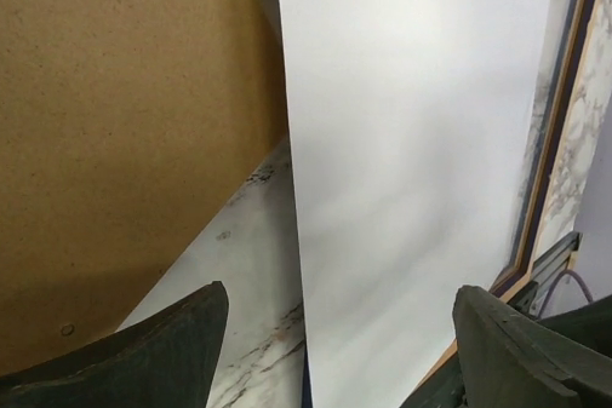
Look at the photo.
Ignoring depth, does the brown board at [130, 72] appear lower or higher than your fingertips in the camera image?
In the camera image, the brown board at [130, 72] appears higher than the fingertips.
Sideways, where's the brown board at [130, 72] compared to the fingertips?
My estimate is 5.6 centimeters to the left.
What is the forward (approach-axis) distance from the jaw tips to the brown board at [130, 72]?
Close to 3.5 centimeters.
